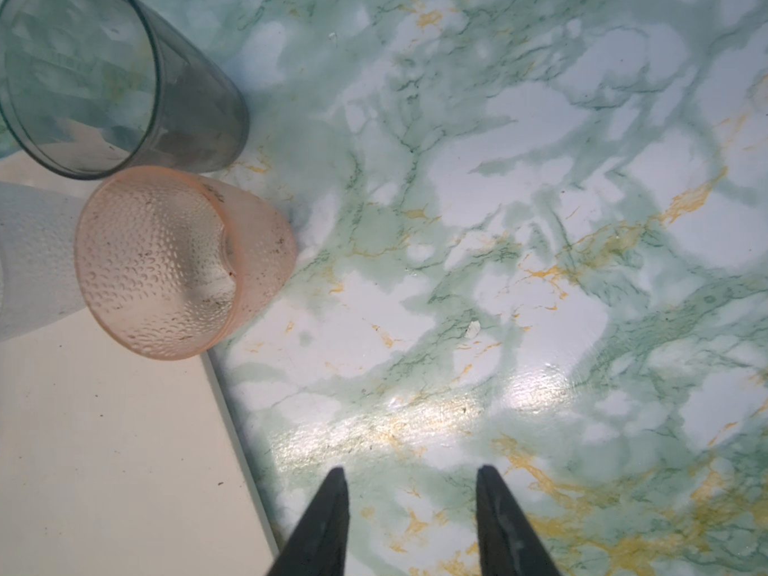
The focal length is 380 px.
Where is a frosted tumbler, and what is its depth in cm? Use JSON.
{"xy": [172, 299], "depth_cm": 19.2}
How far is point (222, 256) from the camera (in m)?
0.225
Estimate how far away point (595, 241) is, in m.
0.203
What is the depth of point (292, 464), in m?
0.245
